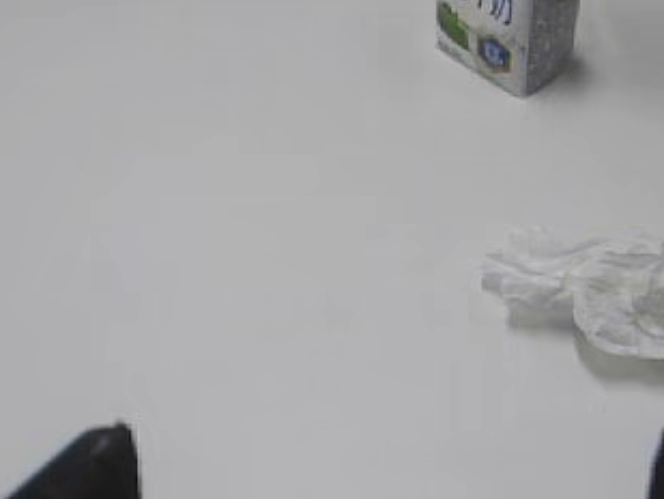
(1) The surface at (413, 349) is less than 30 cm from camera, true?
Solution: no
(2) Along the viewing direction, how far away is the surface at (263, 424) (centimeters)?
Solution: 41.3
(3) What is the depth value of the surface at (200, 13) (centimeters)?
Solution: 59.7
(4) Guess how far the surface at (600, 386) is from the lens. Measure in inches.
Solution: 16.2
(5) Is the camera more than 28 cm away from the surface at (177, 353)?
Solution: yes
